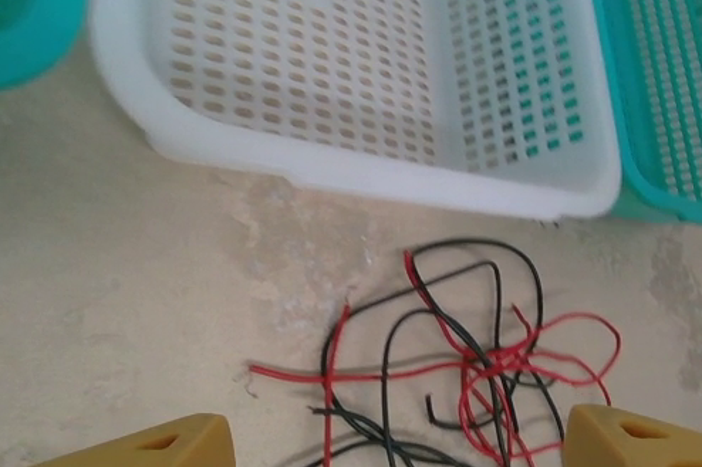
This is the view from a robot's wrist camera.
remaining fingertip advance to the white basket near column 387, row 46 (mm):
312
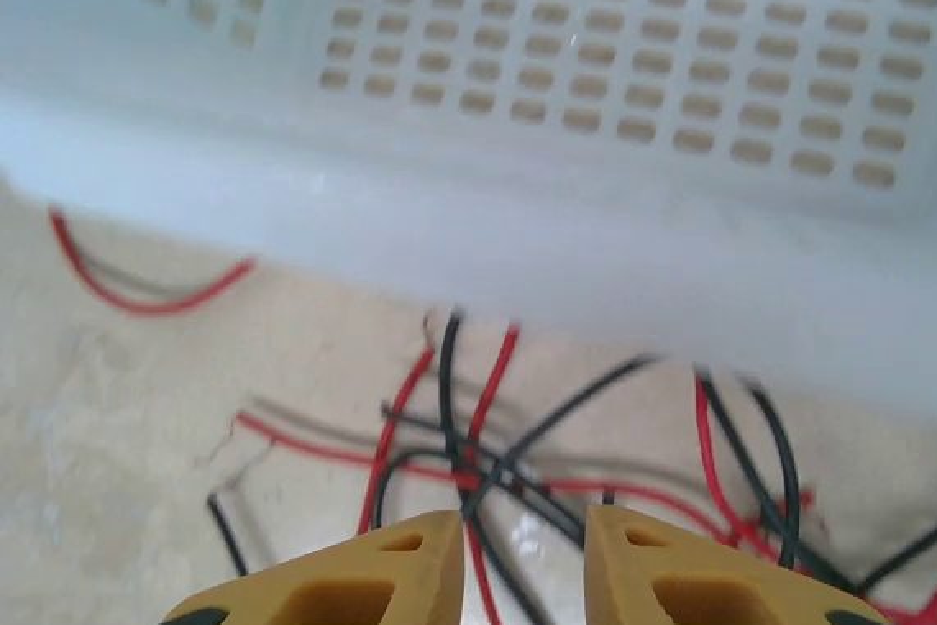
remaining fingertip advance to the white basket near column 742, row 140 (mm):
113
